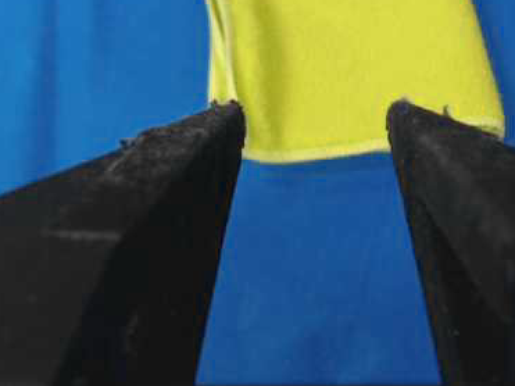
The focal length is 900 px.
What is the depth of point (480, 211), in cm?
10.0
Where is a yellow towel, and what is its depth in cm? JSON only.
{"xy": [336, 25], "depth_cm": 48.0}
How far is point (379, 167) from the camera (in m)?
0.43
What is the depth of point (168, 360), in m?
0.12
